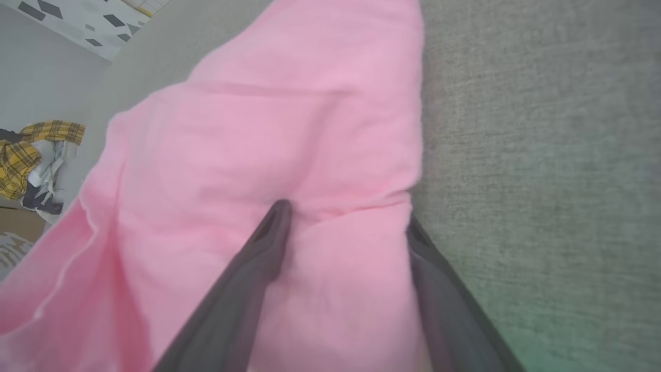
Q: Does the gap between the lens and the counter at (542,155) exceed 3.5 centimetres?
(a) No
(b) Yes
A: (b)
Q: Quick one: the spot at pixel (365,233) nearer the lens than the spot at pixel (197,36)?
(a) Yes
(b) No
A: (a)
Q: Say the depth of the spot at pixel (117,214).
(a) 42.7 centimetres
(b) 12.5 centimetres
(c) 23.1 centimetres
(d) 79.0 centimetres
A: (b)
Q: How far back from the lens is the spot at pixel (425,113)?
(a) 10.3 centimetres
(b) 5.3 centimetres
(c) 19.9 centimetres
A: (a)
